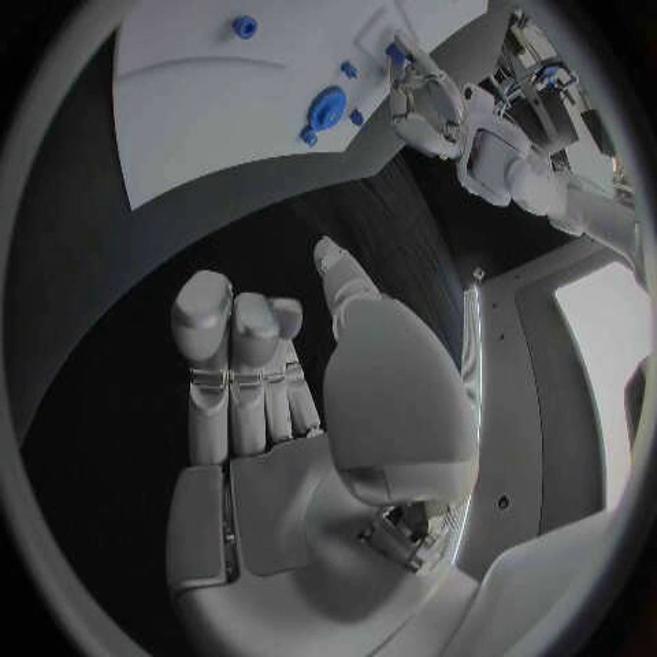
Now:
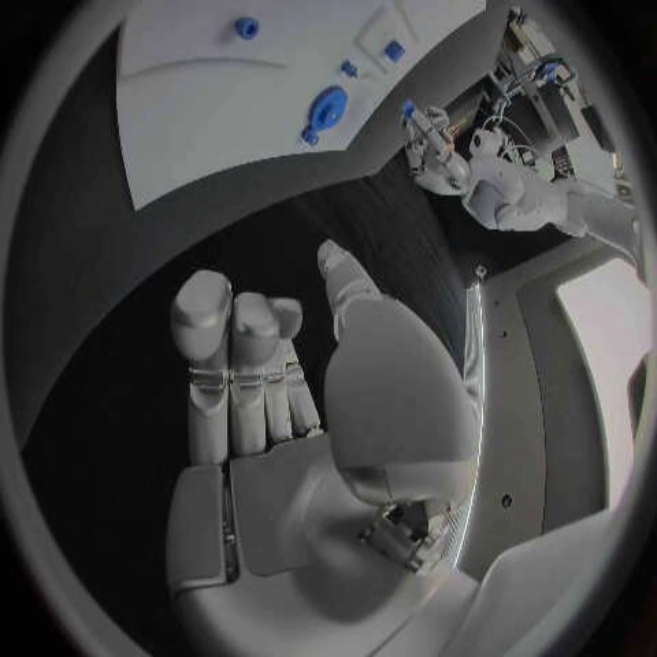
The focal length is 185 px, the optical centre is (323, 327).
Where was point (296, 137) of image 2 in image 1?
[294, 137]
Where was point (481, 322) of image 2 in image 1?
[478, 324]
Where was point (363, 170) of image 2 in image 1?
[362, 171]
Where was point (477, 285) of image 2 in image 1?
[474, 287]
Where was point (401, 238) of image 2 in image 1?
[400, 240]
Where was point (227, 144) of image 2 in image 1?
[226, 144]
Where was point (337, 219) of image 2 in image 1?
[336, 220]
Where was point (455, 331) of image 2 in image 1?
[453, 333]
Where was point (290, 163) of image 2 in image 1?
[289, 163]
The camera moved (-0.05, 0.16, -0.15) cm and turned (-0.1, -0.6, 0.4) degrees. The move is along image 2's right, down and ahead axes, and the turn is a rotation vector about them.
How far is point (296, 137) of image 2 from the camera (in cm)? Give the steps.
In image 1: (294, 137)
Lens distortion: too large to triangulate
Depth ≈ 21.0 cm
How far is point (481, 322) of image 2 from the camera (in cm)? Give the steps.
In image 1: (478, 324)
Lens distortion: too large to triangulate
Depth ≈ 190.0 cm
